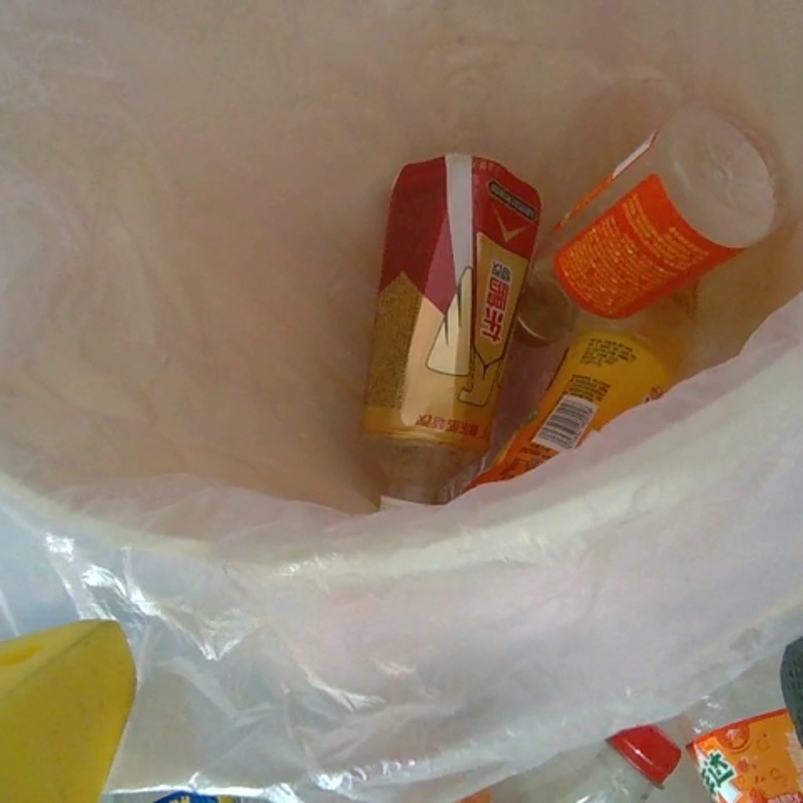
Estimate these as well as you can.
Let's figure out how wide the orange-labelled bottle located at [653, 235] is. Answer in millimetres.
55 mm.
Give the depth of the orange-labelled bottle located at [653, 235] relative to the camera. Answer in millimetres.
251 mm.
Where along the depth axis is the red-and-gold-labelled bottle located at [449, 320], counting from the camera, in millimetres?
299 mm.
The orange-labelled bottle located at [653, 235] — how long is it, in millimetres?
147 mm.
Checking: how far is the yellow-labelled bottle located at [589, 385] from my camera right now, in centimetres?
32.3 cm.
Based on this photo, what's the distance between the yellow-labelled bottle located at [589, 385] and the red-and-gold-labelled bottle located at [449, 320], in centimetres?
7.8 cm.
